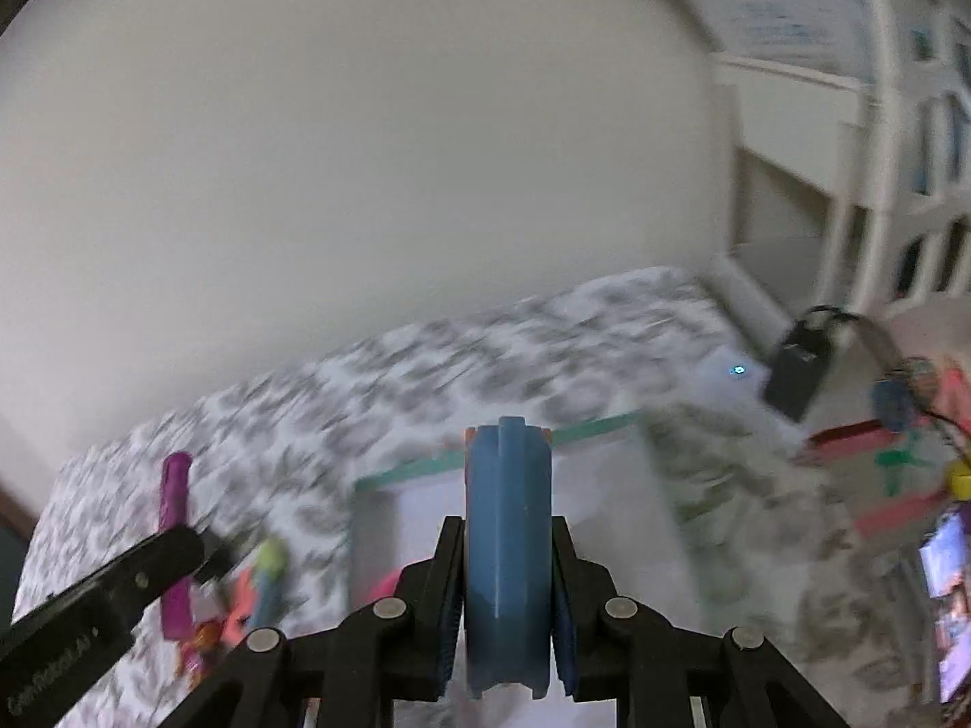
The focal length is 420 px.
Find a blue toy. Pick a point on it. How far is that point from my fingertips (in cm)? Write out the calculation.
Where the fingertips would meet: at (502, 534), depth ≈ 12.9 cm
Blue toy: at (507, 552), depth ≈ 8.7 cm
Ahead = object depth − fingertip depth = 8.7 − 12.9 = -4.2 cm
Right of the fingertips ≈ 0.1 cm
Down from the fingertips ≈ -0.8 cm
Total distance = √(ahead² + right² + down²) = √((-4.2)² + 0.1² + (-0.8)²) = 4.3 cm
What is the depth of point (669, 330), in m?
0.410
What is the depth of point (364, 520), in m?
0.318
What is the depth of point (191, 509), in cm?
38.5
